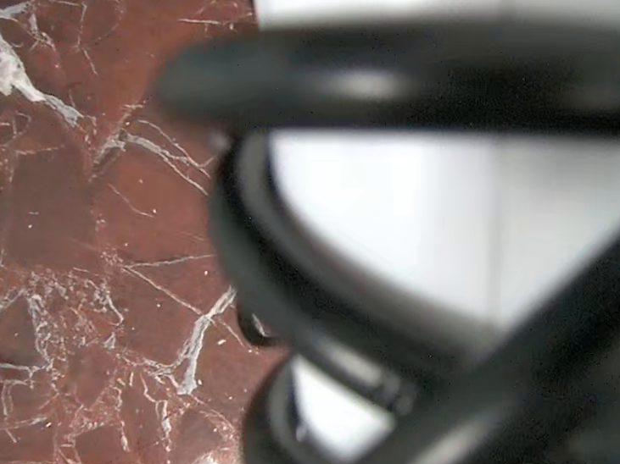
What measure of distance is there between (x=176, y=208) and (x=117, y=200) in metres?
0.037

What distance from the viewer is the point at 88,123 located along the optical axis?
0.377 meters

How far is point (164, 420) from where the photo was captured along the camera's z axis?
336 millimetres

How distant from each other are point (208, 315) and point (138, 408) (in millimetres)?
62

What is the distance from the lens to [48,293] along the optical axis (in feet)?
1.224

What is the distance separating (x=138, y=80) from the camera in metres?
0.368

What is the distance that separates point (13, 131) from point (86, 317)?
0.114 m

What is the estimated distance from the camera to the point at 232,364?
324 mm

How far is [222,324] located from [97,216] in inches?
3.77

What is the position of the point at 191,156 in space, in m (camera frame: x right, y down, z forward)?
(-0.060, -0.038, 0.350)

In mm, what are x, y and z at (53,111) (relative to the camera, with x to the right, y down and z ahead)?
(-140, -63, 387)

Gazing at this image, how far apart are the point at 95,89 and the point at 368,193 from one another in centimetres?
36.1

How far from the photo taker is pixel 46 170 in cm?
38.4

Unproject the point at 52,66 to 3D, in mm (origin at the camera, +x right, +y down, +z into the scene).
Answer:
(-141, -87, 391)

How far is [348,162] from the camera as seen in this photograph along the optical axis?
46mm

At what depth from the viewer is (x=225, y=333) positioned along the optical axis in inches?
12.93

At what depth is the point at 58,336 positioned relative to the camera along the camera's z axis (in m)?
0.367
